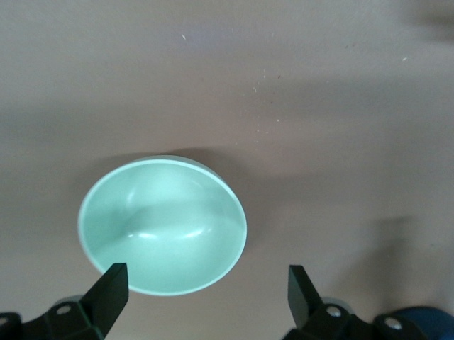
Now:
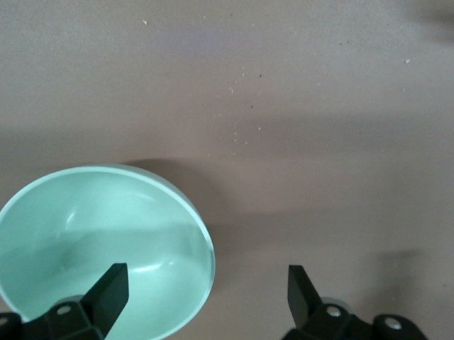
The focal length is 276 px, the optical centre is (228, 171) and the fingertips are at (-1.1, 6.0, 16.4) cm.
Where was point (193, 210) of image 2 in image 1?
[224, 183]
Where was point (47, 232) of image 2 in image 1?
[113, 209]
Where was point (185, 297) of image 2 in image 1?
[221, 256]
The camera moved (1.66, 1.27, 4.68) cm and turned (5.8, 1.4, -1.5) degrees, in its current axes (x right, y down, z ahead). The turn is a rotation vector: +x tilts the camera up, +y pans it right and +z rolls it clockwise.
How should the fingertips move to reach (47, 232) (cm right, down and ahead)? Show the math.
In image 1: (113, 209)
Lens distortion: small
Corrected for the turn = (113, 209) rotated by (-5.8, -1.4, 1.5) degrees = (101, 235)
Disparity in x = 101 − 47 = 54 px
Pixels from centre = 101 − 228 = -127 px
Depth = (focal length × move right − pixels from centre × move ahead) ÷ disparity = (276 × 1.66 − (-127) × 4.68) ÷ 54 = (458.16 − (-594.36)) ÷ 54 = 1052.52 ÷ 54 = 19.5 cm
Right of the camera ≈ -13.1 cm
Down from the camera ≈ 4.4 cm
Offset = (right, down, depth) − fingertips = (-13.1, 4.4, 19.5) − (-1.1, 6.0, 16.4) = (-12.0, -1.6, 3.1) cm
Between the fingers? no
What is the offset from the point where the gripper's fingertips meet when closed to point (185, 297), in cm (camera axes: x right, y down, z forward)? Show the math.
In image 1: (221, 256)
Lens distortion: small
Corrected for the turn = (221, 256) rotated by (-5.8, -1.4, 1.5) degrees = (211, 287)
Disparity in x = 211 − 185 = 26 px
Pixels from centre = 211 − 228 = -17 px
Depth = (focal length × move right − pixels from centre × move ahead) ÷ disparity = (276 × 1.66 − (-17) × 4.68) ÷ 26 = (458.16 − (-79.56)) ÷ 26 = 537.72 ÷ 26 = 20.7 cm
Right of the camera ≈ -3.3 cm
Down from the camera ≈ 9.6 cm
Offset = (right, down, depth) − fingertips = (-3.3, 9.6, 20.7) − (-1.1, 6.0, 16.4) = (-2.2, 3.6, 4.3) cm
Between the fingers? no
